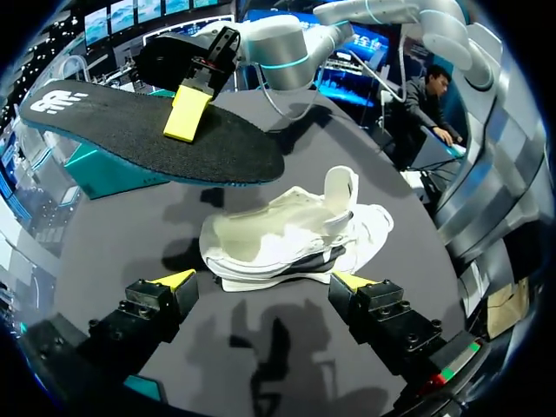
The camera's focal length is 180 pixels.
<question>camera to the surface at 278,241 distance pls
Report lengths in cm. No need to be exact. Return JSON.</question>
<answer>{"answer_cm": 22}</answer>
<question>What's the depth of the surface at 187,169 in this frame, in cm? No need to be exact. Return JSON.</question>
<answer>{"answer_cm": 10}</answer>
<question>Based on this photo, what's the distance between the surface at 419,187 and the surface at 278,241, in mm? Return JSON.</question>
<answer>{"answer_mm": 913}</answer>
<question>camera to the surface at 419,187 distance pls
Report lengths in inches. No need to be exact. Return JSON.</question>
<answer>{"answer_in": 28}</answer>
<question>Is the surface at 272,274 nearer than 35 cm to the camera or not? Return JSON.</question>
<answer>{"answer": true}</answer>
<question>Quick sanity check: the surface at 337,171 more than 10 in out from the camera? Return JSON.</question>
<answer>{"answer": false}</answer>
